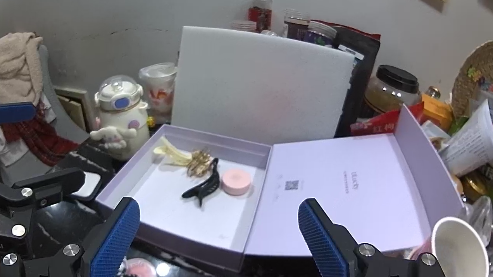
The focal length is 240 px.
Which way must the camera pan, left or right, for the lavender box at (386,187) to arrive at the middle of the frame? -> right
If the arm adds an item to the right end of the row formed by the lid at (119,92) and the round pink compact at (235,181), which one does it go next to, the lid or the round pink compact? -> the round pink compact
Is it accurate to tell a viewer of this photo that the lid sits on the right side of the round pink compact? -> no
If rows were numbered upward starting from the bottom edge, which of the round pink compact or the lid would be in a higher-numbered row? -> the lid
